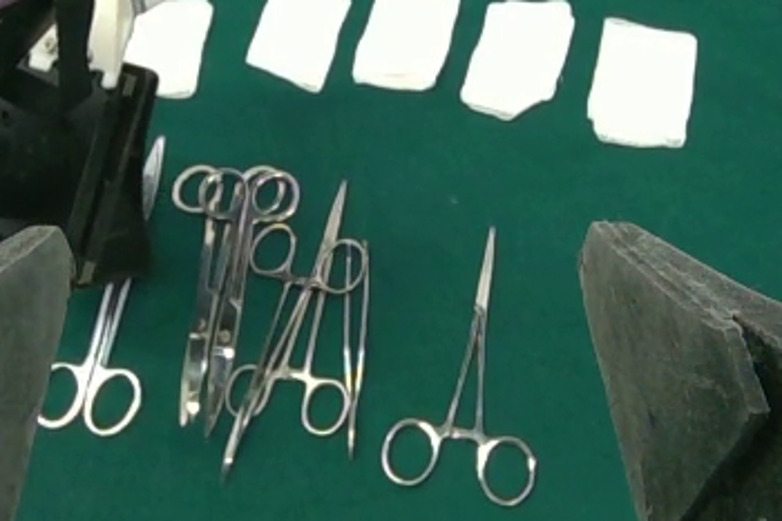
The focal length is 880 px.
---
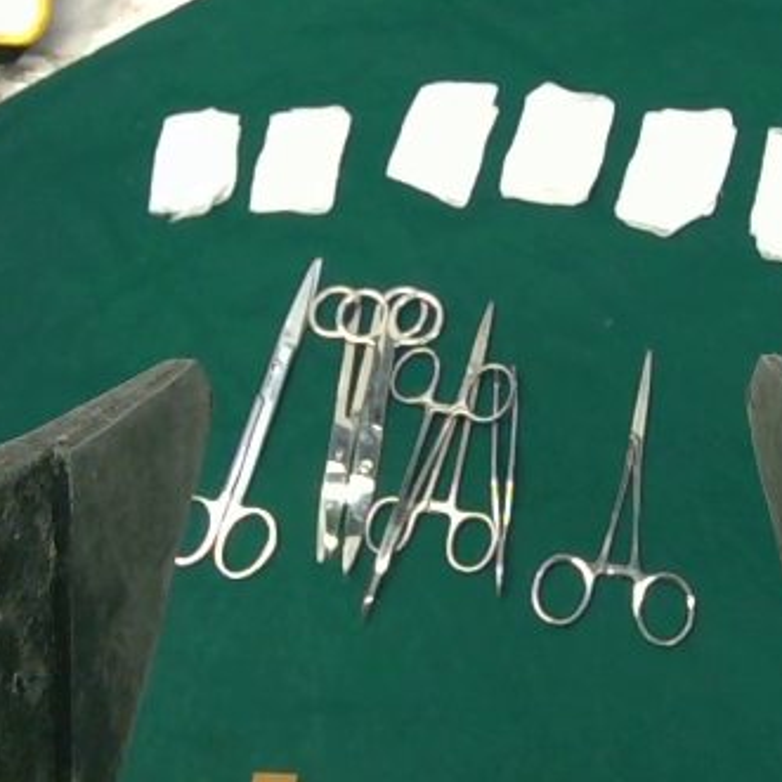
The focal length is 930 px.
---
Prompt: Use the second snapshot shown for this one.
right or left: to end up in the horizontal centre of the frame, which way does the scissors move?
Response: right

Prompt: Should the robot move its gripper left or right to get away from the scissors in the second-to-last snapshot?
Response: right

